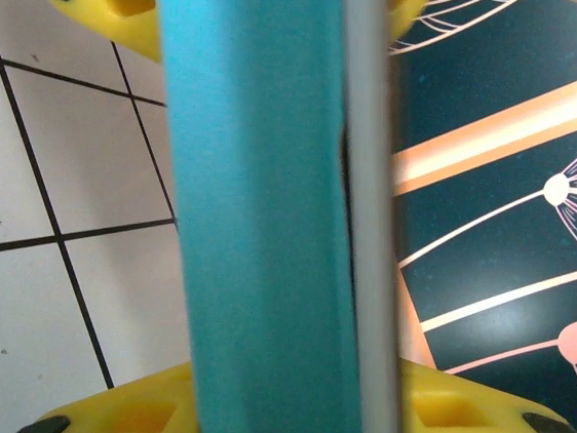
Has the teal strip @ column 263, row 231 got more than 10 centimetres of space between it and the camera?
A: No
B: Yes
A: No
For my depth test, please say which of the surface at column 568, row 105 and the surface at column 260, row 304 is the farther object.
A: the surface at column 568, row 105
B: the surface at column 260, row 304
A: the surface at column 568, row 105
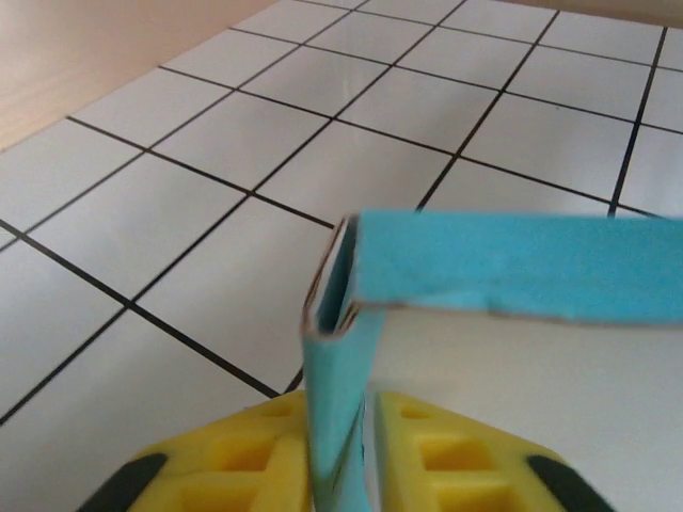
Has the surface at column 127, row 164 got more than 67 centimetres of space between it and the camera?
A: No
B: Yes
A: No
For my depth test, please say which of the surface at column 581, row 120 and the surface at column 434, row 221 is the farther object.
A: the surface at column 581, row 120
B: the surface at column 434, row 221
A: the surface at column 581, row 120
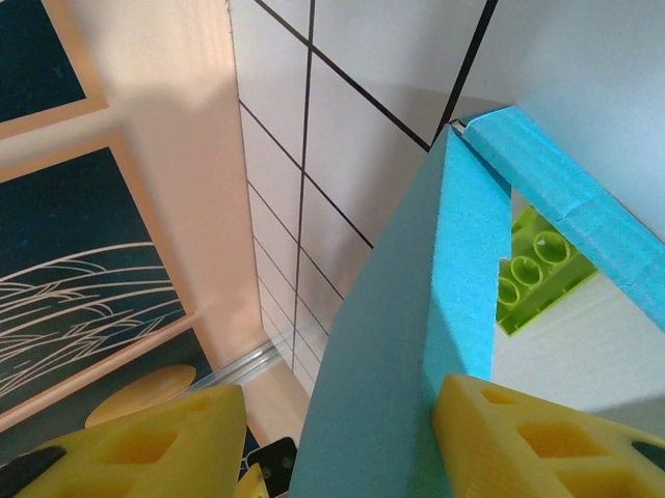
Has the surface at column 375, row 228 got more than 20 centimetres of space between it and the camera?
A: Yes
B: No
A: Yes
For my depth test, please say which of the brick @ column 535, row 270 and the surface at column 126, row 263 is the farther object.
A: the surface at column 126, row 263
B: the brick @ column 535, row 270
A: the surface at column 126, row 263
